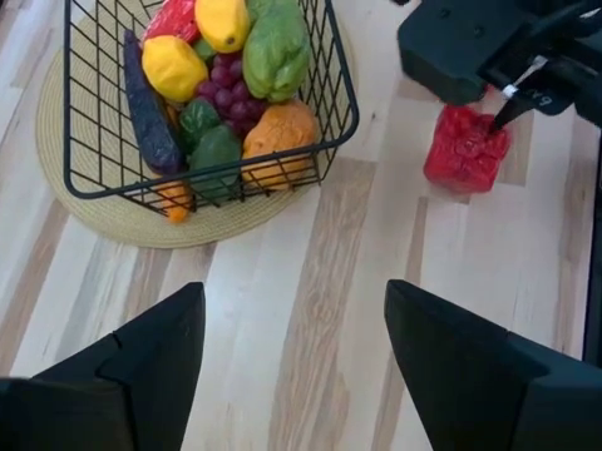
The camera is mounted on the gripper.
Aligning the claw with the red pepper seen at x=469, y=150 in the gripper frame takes 157 millimeters to the right and 5 millimeters up.
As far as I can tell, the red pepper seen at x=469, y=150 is 318 millimeters from the camera.
